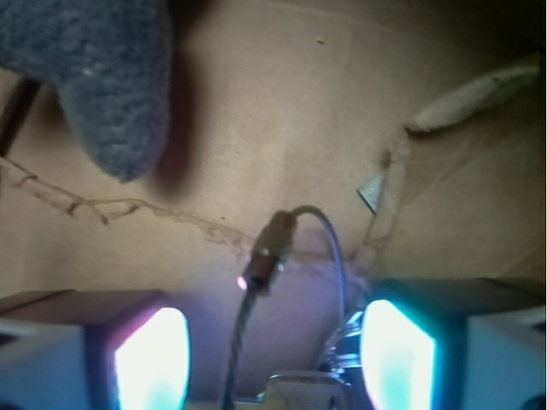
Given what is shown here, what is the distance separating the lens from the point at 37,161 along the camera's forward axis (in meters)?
0.071

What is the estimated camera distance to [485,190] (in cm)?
6.5

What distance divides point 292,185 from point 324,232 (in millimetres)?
14

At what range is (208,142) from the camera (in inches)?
2.80

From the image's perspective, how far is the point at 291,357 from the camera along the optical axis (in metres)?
0.069

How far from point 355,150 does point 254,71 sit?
0.032 metres

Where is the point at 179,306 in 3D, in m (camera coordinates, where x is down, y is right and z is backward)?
(0.024, -0.020, -0.070)

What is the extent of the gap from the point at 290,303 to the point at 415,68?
0.220 feet

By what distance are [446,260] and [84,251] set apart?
0.297 ft

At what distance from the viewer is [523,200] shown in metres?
0.064

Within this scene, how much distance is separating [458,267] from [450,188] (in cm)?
1.9

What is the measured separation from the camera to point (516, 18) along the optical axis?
6.4 centimetres

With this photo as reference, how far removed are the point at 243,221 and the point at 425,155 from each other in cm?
4.6

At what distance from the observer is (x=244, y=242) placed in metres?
0.070

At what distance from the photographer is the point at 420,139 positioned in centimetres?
6.4

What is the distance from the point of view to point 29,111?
0.071 meters

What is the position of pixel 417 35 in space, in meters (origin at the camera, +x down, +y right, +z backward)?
(-0.044, 0.040, -0.068)

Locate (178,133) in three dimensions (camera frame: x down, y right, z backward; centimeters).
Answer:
(-1.9, -2.1, -7.1)
